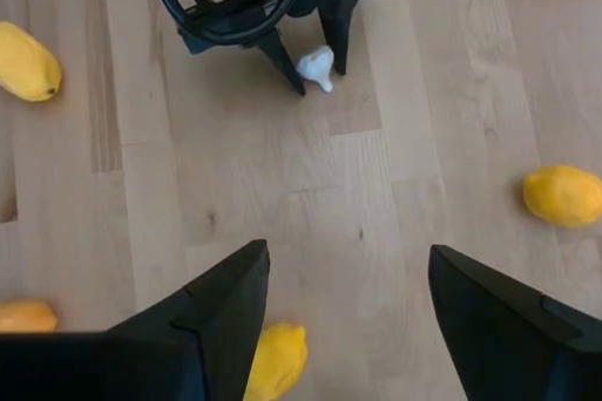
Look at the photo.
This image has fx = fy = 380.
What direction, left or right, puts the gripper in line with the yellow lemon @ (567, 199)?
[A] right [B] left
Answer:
A
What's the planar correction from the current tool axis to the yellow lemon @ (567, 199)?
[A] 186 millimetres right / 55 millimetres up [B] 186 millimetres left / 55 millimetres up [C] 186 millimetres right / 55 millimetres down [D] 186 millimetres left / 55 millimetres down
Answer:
C
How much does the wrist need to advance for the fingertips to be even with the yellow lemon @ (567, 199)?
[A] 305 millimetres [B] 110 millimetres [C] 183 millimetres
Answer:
C
